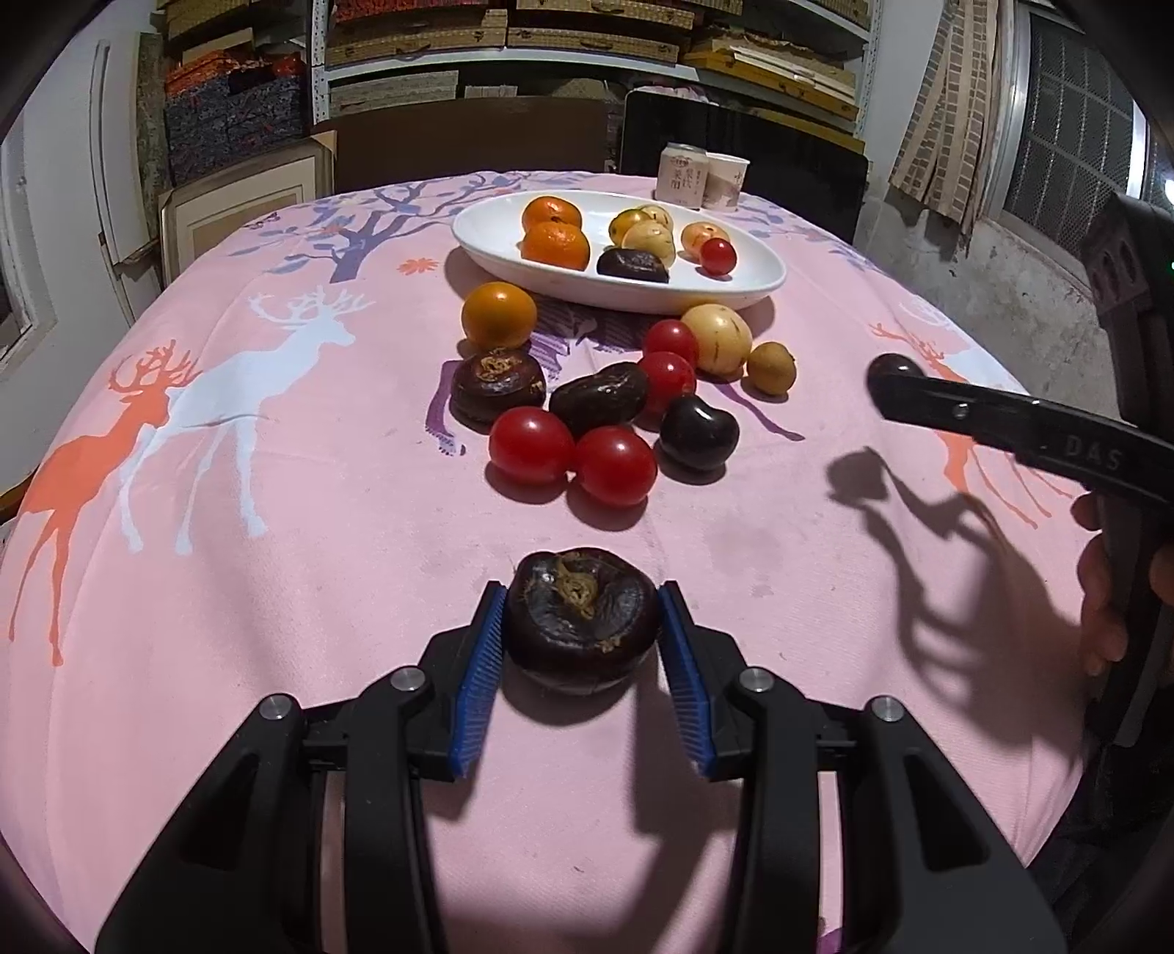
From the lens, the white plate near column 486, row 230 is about 0.323 m away.
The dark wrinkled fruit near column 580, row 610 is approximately 0.038 m in width.
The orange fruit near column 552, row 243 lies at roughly 0.252 m from the camera.
